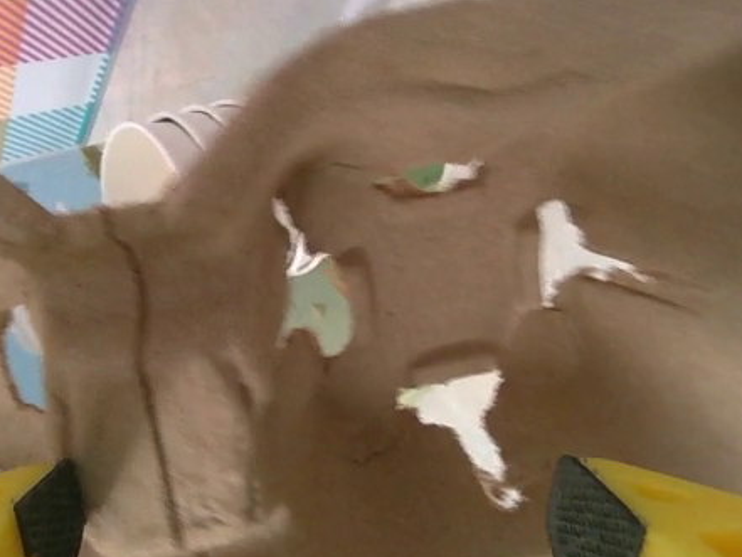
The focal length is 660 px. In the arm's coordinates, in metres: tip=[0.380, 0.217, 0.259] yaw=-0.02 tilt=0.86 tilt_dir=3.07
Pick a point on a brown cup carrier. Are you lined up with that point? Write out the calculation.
Brown cup carrier: pixel (266, 498)
Going straight down, the gripper lands at: (542, 342)
Offset right in the picture ≈ -0.009 m
Offset up in the picture ≈ -0.006 m
Picture right, in the arm's axes = (cos(yaw), sin(yaw)) = (cos(-0.02), sin(-0.02)) = (1.000, -0.020)
Picture up, in the arm's axes = (-sin(yaw), cos(yaw)) = (0.020, 1.000)
Move = offset right * picture right + offset up * picture up = -0.009 * (1.000, -0.020) + (-0.006) * (0.020, 1.000) = (-0.009, -0.006) m
New position = tip + move = (0.380, 0.217) + (-0.009, -0.006) = (0.371, 0.211) m
Distance to move = sqrt((-0.009)^2 + (-0.006)^2) = 0.011 m
Lined up (within 0.02 m)? 0.011 < 0.02, so yes
